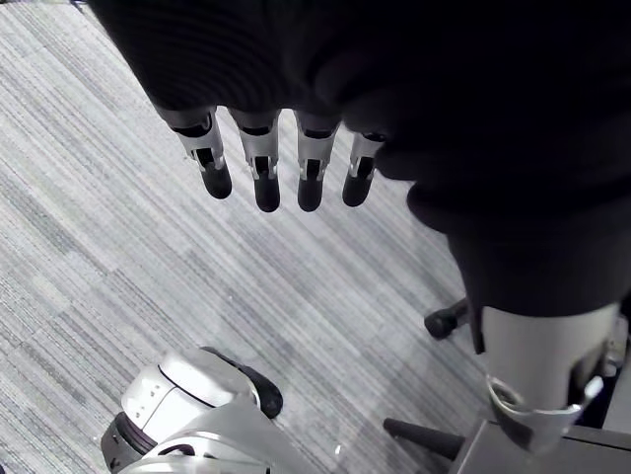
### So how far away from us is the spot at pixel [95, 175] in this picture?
The spot at pixel [95, 175] sits about 578 mm away.

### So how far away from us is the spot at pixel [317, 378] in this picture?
The spot at pixel [317, 378] sits about 604 mm away.

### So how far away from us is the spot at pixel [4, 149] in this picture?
The spot at pixel [4, 149] sits about 543 mm away.

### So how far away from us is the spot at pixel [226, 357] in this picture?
The spot at pixel [226, 357] sits about 528 mm away.

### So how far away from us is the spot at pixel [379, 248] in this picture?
The spot at pixel [379, 248] sits about 726 mm away.

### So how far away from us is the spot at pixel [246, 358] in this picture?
The spot at pixel [246, 358] sits about 573 mm away.

